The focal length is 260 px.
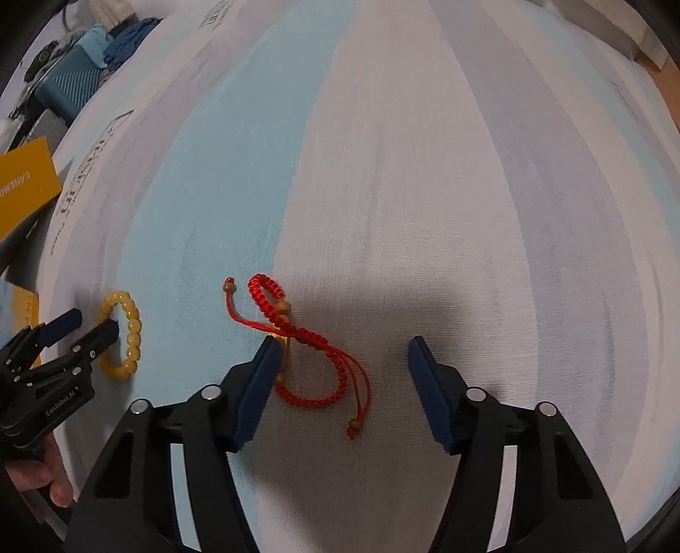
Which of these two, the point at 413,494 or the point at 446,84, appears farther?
the point at 446,84

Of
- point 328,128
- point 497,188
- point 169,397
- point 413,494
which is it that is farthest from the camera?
point 328,128

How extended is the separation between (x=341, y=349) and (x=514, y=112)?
263 mm

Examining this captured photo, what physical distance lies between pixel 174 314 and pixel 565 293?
0.253m

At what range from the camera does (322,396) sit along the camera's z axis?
4.75 inches

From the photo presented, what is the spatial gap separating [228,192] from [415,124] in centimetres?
14.7

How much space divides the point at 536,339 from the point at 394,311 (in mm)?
91

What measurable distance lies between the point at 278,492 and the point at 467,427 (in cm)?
11.4

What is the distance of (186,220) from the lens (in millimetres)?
158

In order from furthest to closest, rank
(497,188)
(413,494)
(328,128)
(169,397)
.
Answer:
(328,128) → (497,188) → (169,397) → (413,494)

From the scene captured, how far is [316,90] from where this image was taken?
0.638ft

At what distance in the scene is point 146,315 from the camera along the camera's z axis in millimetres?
139

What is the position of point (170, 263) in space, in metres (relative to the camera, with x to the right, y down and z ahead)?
(-0.121, -0.010, 0.148)

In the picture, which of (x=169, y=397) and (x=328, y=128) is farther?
(x=328, y=128)

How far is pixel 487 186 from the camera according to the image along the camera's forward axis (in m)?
0.153

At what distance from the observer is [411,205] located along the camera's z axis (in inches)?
5.92

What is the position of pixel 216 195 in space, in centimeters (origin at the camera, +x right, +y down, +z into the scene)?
(-9.3, -5.9, 16.2)

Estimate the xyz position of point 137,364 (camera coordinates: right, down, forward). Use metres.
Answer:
(-0.145, 0.059, 0.129)

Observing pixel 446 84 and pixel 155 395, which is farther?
pixel 446 84

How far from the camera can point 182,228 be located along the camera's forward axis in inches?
6.15

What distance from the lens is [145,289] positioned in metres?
0.144

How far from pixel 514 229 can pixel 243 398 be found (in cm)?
17.2

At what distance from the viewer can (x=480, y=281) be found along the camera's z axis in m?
0.135
